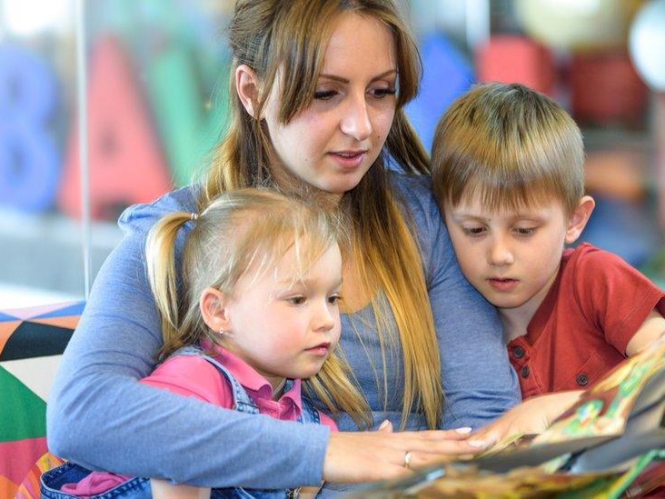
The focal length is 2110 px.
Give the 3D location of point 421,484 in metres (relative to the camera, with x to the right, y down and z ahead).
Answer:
(0.07, 0.20, 1.75)

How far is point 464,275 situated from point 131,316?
653 mm

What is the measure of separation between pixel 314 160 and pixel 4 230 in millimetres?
5237

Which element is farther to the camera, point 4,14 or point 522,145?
point 4,14

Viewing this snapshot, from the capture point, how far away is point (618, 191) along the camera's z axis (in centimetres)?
723

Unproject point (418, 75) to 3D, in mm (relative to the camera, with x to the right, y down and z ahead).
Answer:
(119, -241, 2924)

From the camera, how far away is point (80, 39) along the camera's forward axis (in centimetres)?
587

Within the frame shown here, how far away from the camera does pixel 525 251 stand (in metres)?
2.90

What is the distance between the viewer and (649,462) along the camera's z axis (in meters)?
1.84

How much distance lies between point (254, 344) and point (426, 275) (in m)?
0.54

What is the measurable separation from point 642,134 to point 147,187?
176 cm

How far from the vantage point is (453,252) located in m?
3.03

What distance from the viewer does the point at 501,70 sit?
7.34 metres

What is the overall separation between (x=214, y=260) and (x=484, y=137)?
1.80ft

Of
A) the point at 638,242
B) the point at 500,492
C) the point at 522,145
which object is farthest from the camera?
the point at 638,242

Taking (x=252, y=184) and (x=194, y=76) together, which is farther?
(x=194, y=76)

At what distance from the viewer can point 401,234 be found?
2954mm

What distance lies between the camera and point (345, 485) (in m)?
2.72

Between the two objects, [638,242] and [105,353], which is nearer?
[105,353]

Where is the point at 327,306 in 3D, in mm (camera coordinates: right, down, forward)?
(-6, 69, 2554)

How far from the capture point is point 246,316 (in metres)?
2.53

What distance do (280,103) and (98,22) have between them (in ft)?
15.5

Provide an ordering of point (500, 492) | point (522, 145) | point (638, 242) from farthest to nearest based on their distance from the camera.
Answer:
point (638, 242) > point (522, 145) > point (500, 492)
